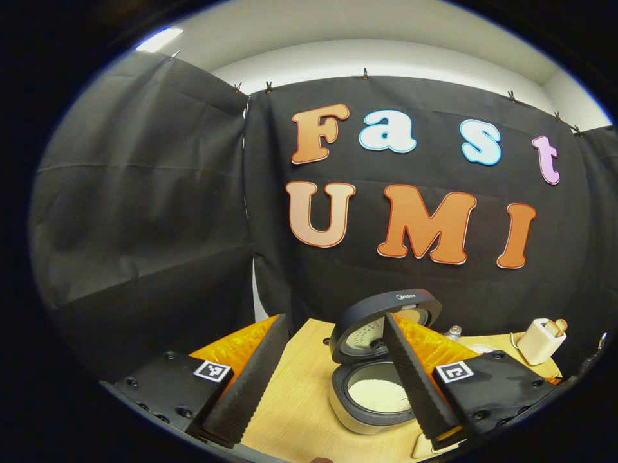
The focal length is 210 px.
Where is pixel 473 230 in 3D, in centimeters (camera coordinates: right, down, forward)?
(61.0, -0.8, 58.9)

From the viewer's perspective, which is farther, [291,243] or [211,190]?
[291,243]

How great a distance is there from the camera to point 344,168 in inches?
31.04

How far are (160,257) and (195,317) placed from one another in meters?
0.313

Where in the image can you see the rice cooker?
(373, 395)

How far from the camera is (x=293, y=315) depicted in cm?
109.2

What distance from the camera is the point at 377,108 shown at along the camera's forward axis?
696mm

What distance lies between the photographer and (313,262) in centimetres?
92.6

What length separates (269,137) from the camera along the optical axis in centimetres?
95.8

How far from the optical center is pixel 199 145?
0.725 m

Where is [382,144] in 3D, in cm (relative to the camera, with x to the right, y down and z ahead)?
(27.9, -39.7, 71.1)

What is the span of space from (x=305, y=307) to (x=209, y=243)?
0.611 m

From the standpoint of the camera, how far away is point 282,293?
107.3cm

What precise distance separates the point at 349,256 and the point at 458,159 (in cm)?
63.7

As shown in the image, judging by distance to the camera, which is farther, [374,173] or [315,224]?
[315,224]

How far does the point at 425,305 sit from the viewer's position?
298 mm

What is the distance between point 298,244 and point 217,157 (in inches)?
23.91

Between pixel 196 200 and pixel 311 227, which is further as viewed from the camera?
pixel 311 227
